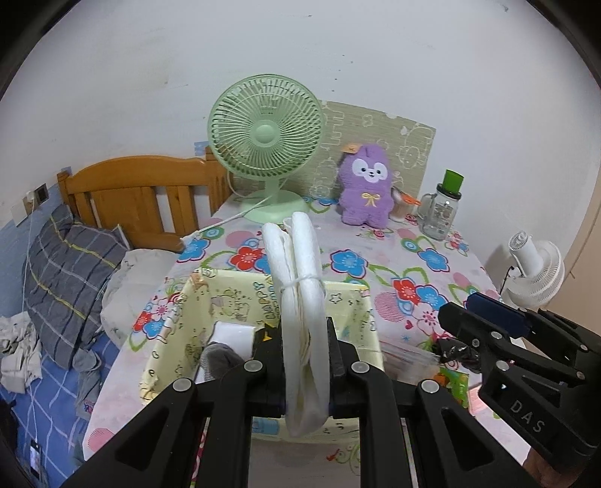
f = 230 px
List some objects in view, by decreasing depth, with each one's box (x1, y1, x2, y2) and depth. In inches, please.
1. wooden headboard: [57, 147, 231, 251], 23.0 in
2. beige patterned board: [234, 101, 435, 198], 21.1 in
3. purple plush toy: [338, 144, 394, 229], 20.3 in
4. glass jar: [419, 184, 461, 241], 20.1 in
5. green electric fan: [208, 74, 324, 223], 13.5 in
6. yellow storage box: [140, 268, 383, 443], 10.2 in
7. green snack package: [433, 367, 469, 409], 8.8 in
8. gray sock: [200, 342, 244, 381], 7.9 in

